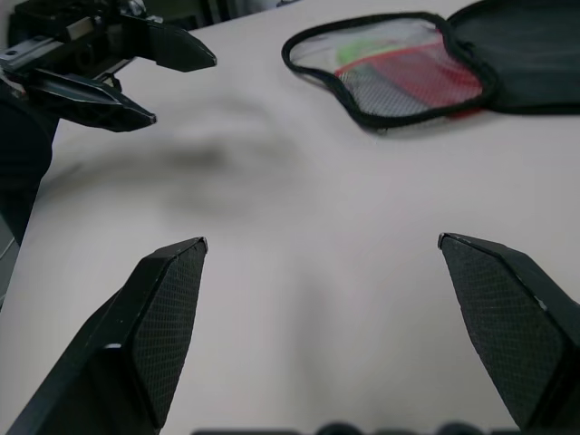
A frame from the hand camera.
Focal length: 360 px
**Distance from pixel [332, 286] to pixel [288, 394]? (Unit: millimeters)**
53

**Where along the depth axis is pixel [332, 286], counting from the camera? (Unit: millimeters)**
174

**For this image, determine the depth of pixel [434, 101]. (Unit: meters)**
0.275

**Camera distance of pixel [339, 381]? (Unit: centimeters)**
14.3

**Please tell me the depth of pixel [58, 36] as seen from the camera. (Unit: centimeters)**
20.4

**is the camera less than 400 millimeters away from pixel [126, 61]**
yep

